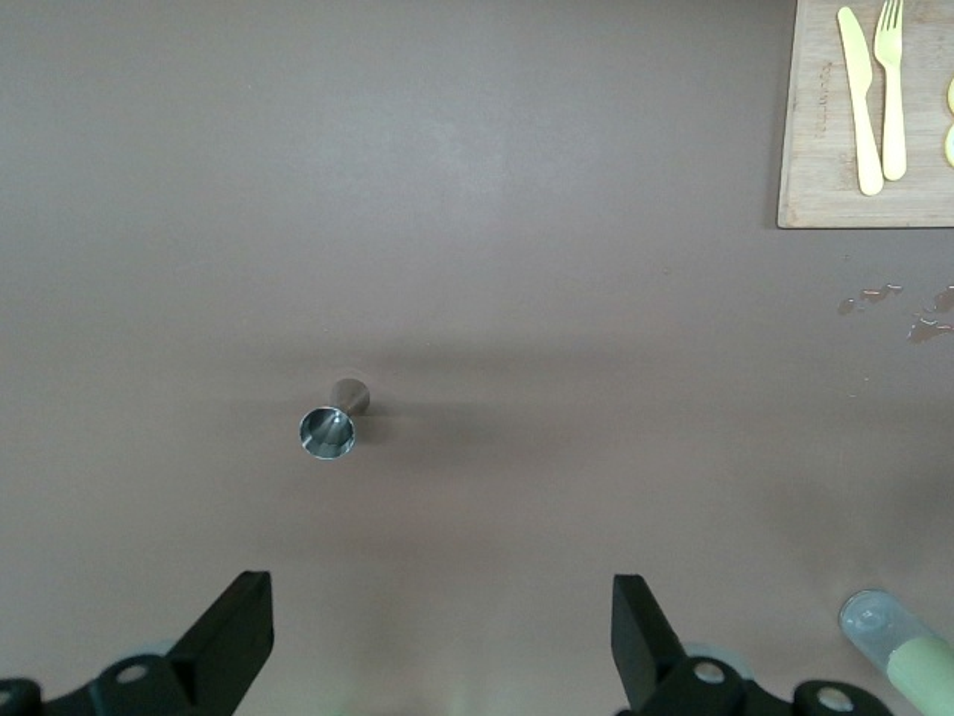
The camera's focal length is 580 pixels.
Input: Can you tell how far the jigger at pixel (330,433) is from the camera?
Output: Looks like 52.0 cm.
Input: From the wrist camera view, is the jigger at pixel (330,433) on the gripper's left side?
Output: Yes.
